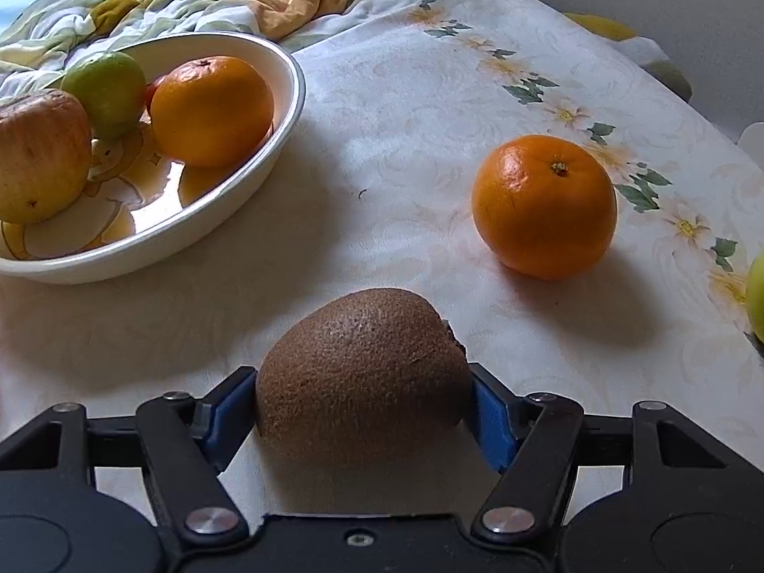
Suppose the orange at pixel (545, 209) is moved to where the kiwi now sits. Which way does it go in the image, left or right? Left.
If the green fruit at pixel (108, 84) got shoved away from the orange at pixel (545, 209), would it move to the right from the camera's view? No.
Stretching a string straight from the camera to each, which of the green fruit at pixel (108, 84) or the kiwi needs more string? The green fruit.
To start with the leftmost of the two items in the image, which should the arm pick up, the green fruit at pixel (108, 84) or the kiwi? The green fruit.
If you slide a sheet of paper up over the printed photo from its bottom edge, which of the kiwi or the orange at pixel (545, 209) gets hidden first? The kiwi.
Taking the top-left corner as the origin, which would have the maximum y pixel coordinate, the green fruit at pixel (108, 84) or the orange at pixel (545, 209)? The orange.
